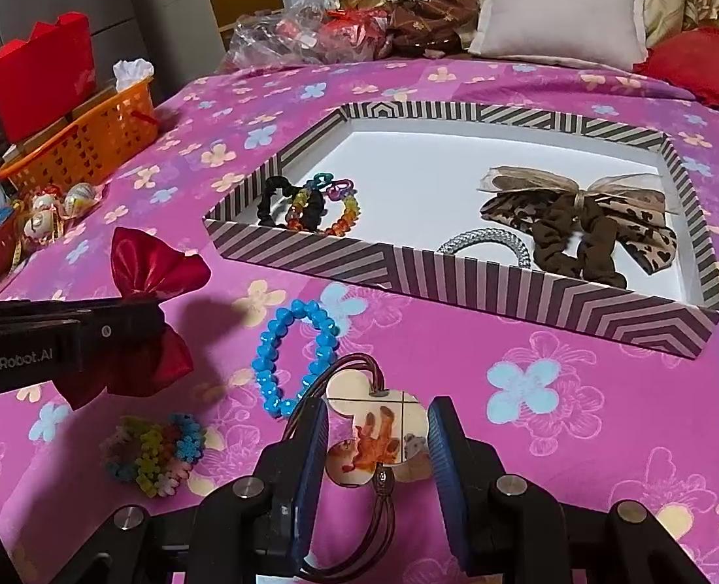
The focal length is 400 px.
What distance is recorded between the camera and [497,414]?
0.169 m

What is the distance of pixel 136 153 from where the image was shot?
611 millimetres

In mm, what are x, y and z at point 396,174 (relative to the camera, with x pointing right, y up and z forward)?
(32, 102, 339)

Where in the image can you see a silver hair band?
(491, 243)

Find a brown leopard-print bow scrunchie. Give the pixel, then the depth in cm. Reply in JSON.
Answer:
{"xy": [582, 223], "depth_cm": 22.3}

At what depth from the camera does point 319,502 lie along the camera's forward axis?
6.09 inches

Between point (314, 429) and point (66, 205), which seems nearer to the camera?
point (314, 429)

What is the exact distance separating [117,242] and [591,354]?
265mm

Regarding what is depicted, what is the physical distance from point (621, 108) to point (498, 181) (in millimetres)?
338

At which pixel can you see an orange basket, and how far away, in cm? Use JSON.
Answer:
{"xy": [85, 145], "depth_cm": 51.1}

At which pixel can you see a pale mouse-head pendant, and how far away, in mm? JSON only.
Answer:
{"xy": [376, 433], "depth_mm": 117}

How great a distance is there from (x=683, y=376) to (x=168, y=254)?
0.285 metres

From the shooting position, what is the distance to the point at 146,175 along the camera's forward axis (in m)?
0.473

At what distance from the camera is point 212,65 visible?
143.5cm

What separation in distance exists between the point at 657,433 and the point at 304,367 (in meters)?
0.182

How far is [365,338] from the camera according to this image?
0.217 m

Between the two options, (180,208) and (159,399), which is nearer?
(159,399)

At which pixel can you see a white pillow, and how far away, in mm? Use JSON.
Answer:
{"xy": [563, 8], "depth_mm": 653}

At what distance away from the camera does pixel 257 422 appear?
0.625 feet

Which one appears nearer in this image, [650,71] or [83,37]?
[83,37]

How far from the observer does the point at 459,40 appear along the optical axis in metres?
0.800

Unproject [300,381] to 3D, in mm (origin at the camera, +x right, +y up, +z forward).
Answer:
(-30, -46, 203)

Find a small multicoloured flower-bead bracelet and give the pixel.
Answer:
(157, 452)
